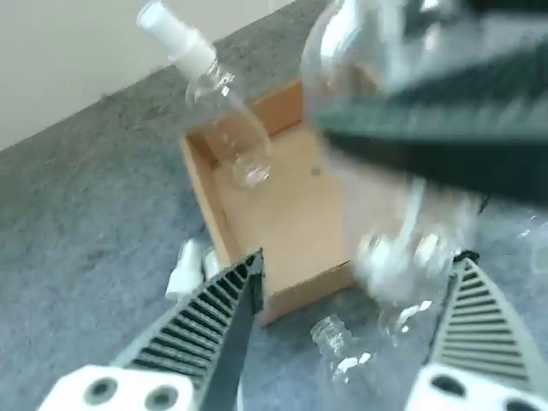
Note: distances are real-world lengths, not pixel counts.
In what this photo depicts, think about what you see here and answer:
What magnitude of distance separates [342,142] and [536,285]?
0.602ft

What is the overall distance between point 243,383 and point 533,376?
0.182m

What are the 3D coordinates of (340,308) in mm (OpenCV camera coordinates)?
(41, 64, 236)

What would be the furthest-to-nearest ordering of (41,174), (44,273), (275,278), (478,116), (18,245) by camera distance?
1. (41,174)
2. (18,245)
3. (44,273)
4. (275,278)
5. (478,116)

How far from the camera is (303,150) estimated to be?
0.308 meters

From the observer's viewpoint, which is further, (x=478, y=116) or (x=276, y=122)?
(x=276, y=122)

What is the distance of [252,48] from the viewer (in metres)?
0.400

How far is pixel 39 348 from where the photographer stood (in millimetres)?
274

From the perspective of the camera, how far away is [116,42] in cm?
39.1

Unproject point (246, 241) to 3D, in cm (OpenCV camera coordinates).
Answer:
(-1.9, 2.7, 27.5)

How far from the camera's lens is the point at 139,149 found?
14.21 inches

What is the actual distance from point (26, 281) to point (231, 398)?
0.282 m

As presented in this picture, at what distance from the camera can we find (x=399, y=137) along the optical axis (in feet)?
0.287

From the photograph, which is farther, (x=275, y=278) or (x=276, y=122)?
(x=276, y=122)

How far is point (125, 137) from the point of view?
1.231ft

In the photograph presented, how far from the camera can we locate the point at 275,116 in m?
0.307

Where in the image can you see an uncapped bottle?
(338,343)

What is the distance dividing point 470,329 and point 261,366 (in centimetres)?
16.5
